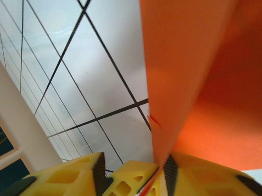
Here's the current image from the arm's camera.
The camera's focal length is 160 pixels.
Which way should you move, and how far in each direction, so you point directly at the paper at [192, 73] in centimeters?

right 3.6 centimeters / up 4.2 centimeters

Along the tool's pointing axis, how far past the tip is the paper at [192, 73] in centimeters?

approx. 2.8 centimeters

